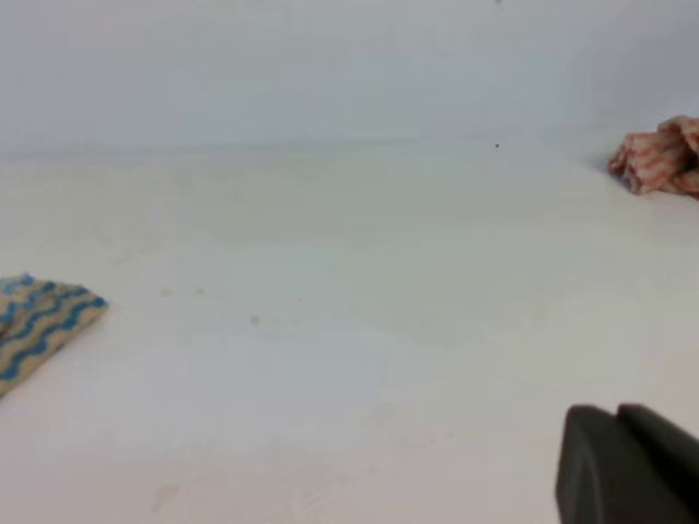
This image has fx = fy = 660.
Question: Can you tell how far point (473, 240) is from the camera in inches? No need to be exact. Tell me briefly.
Answer: The range from the camera to point (473, 240) is 19 inches.

Question: the depth at point (653, 224) in inches? No need to be exact. Tell me briefly.
Answer: Measured from the camera, point (653, 224) is 20 inches away.

Question: What is the depth value of point (106, 312) in inches? No need to be exact. Tell me briefly.
Answer: Point (106, 312) lies at roughly 16 inches from the camera.

Question: Work out which of point (472, 122) and point (42, 341) is closer to the camera. Tell me briefly.
Answer: Of point (472, 122) and point (42, 341), nearest the camera position is point (42, 341).

Question: Tell me how far into the scene point (320, 277) sits, measured from the camera. In inches, please. No need to be exact. Tell me briefly.
Answer: The camera sees point (320, 277) at a depth of 17 inches.

Question: What's the distance from my viewpoint to point (397, 368) in inches? No need to be exact. Tell me briefly.
Answer: Point (397, 368) sits 15 inches from the camera.

Question: Please determine how far apart point (653, 224) and point (320, 277) are. In inches, please. No need to be exact. Tell me briefly.
Answer: The straight-line distance between point (653, 224) and point (320, 277) is 11 inches.

Question: How long would a straight line from point (397, 368) to point (106, 312) be in inches? No need to be exact. Tell me briefly.
Answer: A string stretched from point (397, 368) to point (106, 312) would measure 7 inches.

